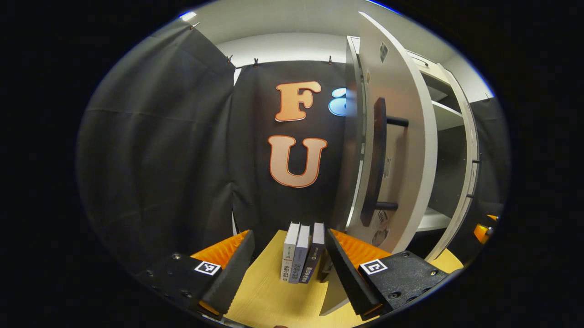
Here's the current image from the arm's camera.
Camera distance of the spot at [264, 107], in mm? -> Around 827 mm
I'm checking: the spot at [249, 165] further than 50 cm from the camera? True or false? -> True
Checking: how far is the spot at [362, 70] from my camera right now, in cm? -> Around 30.5 cm
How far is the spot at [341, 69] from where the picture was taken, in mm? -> Around 743 mm
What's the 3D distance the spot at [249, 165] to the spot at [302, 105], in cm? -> Around 51.2 cm
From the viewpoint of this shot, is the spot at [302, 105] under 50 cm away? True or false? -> False
